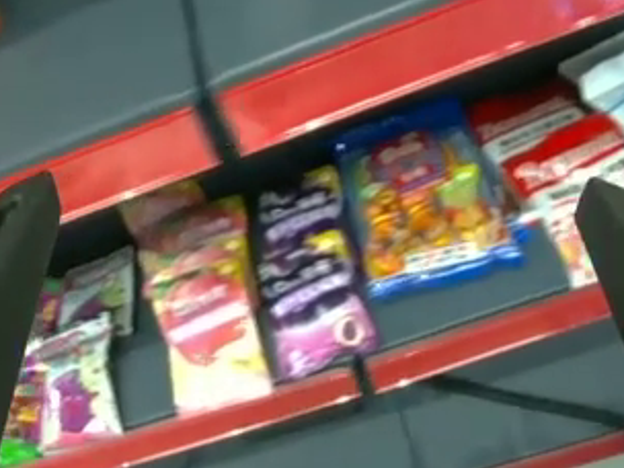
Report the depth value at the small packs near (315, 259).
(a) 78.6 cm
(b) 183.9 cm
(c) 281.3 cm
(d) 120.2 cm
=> (a) 78.6 cm
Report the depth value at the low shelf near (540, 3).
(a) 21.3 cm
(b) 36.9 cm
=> (b) 36.9 cm
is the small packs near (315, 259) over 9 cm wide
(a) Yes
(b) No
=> (a) Yes
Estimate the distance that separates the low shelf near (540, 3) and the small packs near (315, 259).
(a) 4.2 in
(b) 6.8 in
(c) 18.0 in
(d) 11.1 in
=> (c) 18.0 in
